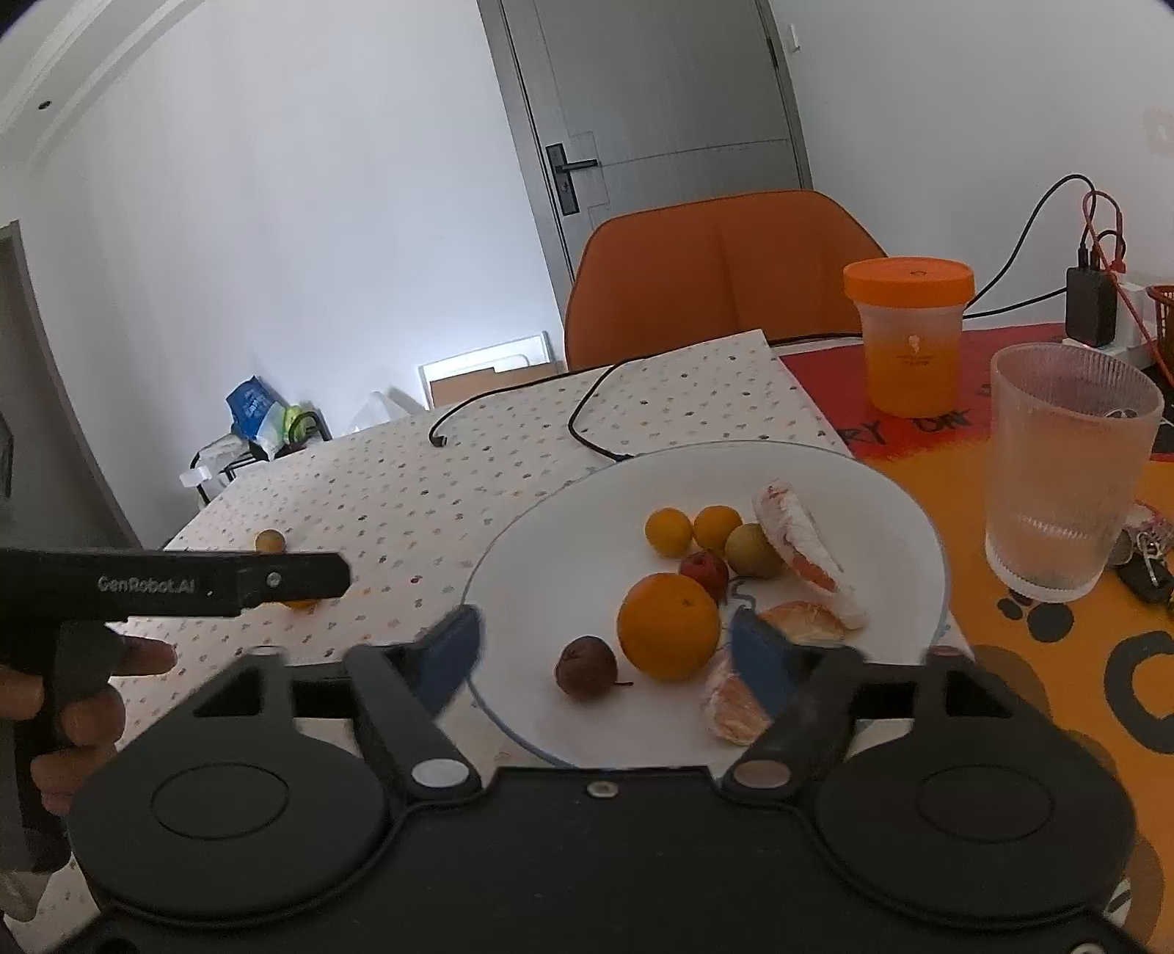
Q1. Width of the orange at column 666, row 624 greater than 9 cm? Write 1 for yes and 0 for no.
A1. 0

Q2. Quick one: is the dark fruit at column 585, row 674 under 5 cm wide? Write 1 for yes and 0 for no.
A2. 1

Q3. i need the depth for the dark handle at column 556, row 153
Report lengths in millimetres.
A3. Its depth is about 1422 mm.

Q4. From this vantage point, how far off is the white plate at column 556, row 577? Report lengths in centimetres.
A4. Looks like 26.0 cm.

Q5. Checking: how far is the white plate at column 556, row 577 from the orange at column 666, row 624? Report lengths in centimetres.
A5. Approximately 7.9 cm.

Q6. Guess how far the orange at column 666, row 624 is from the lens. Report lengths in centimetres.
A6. I'd say 19.6 cm.

